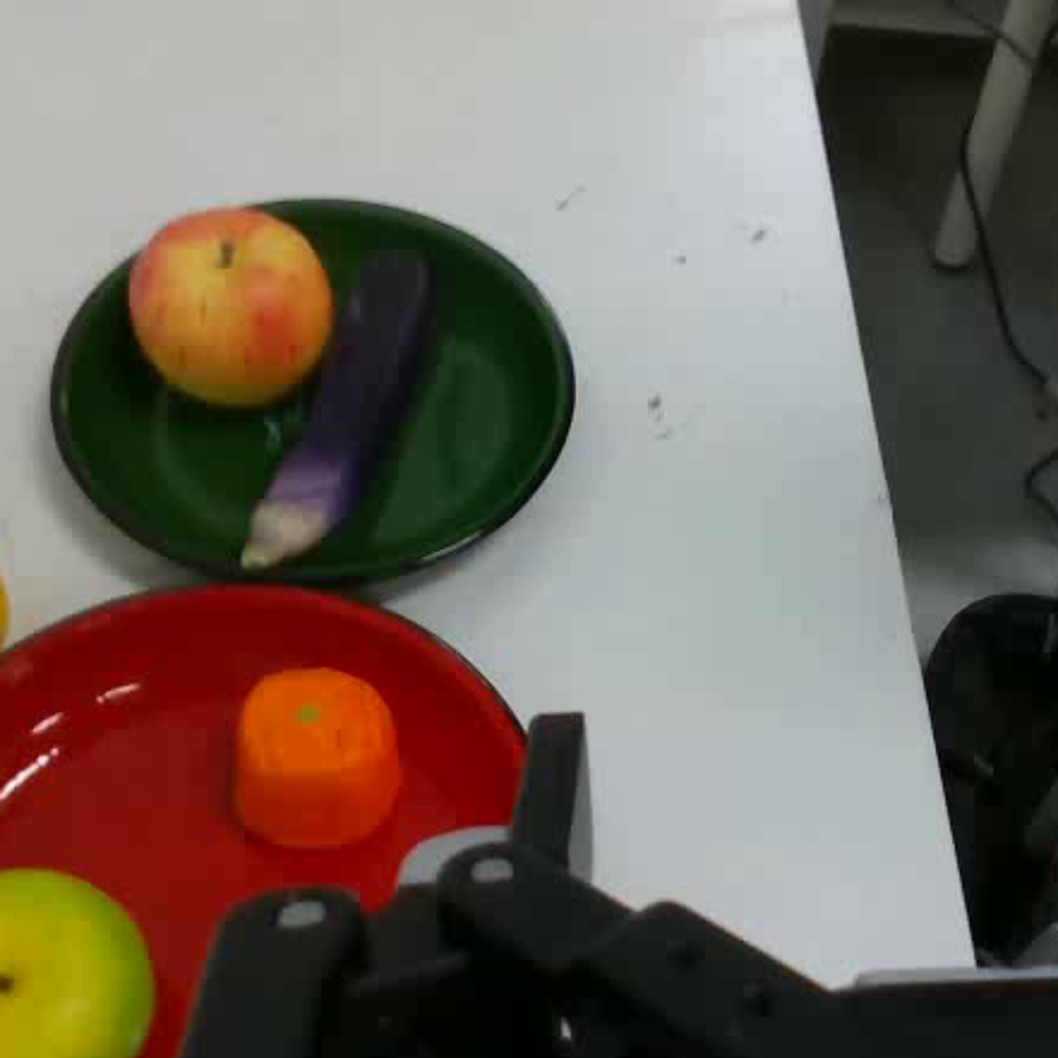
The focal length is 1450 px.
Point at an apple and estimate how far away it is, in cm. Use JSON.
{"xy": [226, 286], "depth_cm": 60.9}
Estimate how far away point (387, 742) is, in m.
0.524
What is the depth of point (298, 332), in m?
0.623
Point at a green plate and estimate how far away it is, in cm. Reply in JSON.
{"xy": [173, 469], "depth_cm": 63.8}
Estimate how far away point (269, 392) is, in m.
0.637
